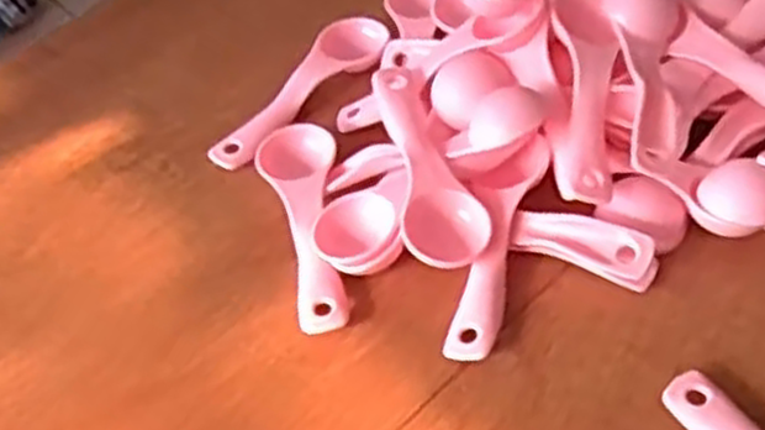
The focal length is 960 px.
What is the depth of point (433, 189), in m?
0.411
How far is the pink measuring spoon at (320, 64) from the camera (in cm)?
47.5
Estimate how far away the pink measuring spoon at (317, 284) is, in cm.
43.2
